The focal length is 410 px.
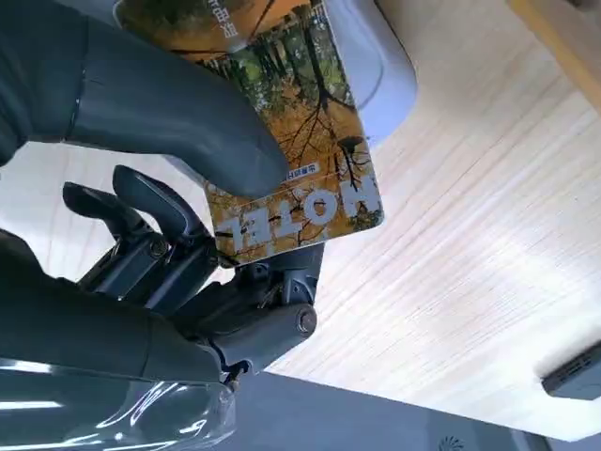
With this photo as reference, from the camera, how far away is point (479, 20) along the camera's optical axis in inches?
6.37

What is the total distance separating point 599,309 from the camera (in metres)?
0.341

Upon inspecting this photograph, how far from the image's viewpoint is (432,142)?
0.198 meters

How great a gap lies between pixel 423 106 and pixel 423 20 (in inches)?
1.47

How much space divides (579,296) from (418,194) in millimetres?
195

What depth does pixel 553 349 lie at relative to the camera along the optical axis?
0.383 m

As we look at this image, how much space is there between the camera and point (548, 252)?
0.274 meters

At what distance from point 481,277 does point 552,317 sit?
4.16 inches

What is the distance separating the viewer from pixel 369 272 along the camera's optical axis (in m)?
0.260

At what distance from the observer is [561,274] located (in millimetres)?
296

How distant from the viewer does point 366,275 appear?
0.262 metres

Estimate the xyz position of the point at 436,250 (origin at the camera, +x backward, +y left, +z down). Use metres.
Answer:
(-0.255, -0.083, 0.015)

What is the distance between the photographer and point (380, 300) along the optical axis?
0.285m

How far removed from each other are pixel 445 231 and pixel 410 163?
0.198ft

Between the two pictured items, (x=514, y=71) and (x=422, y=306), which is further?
(x=422, y=306)

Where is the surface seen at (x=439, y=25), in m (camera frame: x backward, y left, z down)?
(-0.161, -0.054, -0.078)

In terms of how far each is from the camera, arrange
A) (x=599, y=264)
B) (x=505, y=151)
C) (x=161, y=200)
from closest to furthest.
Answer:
(x=161, y=200), (x=505, y=151), (x=599, y=264)

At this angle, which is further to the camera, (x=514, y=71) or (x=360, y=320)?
(x=360, y=320)

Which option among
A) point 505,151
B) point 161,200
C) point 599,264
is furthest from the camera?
point 599,264

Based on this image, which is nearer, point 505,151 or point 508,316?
point 505,151

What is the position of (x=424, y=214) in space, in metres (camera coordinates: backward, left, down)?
(-0.232, -0.069, -0.006)

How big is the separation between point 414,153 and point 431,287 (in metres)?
0.116

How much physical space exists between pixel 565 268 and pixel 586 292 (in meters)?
0.048
